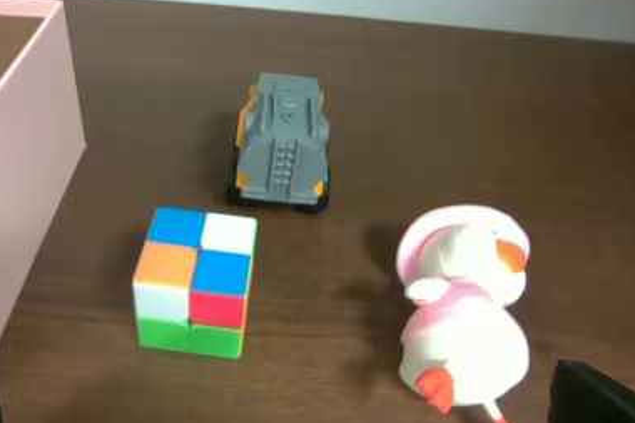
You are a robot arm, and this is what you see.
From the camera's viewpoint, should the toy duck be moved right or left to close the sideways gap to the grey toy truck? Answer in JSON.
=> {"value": "left"}
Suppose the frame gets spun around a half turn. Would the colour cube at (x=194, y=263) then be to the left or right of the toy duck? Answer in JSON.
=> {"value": "right"}
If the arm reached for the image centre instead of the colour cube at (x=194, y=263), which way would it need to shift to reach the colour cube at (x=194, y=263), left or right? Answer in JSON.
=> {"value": "left"}
